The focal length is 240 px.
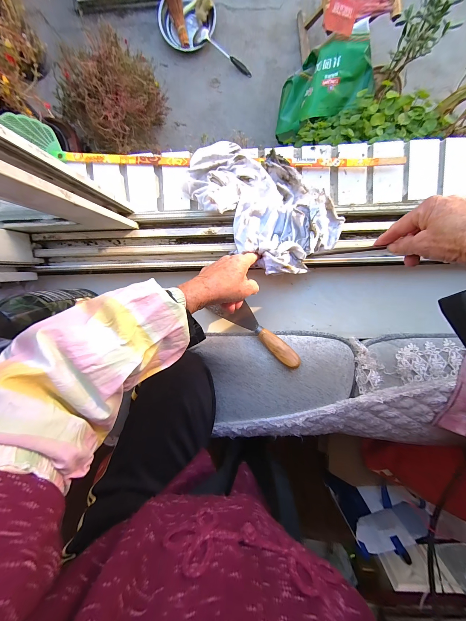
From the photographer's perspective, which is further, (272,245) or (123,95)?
(123,95)

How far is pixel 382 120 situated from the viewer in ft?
2.93

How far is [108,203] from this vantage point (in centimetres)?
33.2

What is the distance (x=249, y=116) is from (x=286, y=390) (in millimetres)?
1401

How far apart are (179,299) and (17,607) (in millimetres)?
216

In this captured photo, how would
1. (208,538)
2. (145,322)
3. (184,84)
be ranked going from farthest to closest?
1. (184,84)
2. (145,322)
3. (208,538)

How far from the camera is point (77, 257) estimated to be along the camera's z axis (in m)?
0.42

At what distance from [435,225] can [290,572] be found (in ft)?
1.03

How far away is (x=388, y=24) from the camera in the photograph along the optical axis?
39.79 inches

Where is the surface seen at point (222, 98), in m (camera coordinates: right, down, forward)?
(-0.053, -1.093, 1.222)

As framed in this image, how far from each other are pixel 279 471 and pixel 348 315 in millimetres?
308

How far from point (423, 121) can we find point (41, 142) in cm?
122.8

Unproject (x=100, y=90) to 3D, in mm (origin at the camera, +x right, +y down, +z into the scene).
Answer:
(-563, -934, 1005)

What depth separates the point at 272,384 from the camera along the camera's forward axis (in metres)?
0.41

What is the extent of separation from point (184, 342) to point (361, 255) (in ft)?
1.11

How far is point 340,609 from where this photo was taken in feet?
0.48

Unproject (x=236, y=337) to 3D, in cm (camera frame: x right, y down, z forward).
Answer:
(0.6, 4.7, 41.9)

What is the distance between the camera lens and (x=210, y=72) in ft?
3.94

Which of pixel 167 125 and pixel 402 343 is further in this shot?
pixel 167 125

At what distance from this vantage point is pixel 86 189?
270 millimetres

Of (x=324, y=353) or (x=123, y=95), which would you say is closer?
(x=324, y=353)

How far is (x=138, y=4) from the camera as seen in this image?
116.7 cm

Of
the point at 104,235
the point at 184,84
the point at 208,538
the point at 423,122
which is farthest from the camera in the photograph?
the point at 184,84
